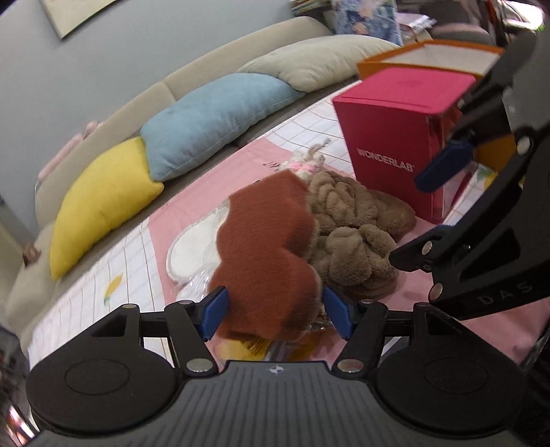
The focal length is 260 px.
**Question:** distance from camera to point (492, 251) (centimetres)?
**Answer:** Estimated at 5.8 cm.

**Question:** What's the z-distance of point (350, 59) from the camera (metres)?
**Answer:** Maybe 0.573 m.

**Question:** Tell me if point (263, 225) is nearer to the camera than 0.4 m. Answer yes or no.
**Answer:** Yes.

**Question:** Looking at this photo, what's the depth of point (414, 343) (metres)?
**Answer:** It's 0.062 m away.

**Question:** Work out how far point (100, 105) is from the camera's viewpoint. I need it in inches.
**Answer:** It's about 39.8 in away.

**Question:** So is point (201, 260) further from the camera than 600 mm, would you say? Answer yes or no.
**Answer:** No.

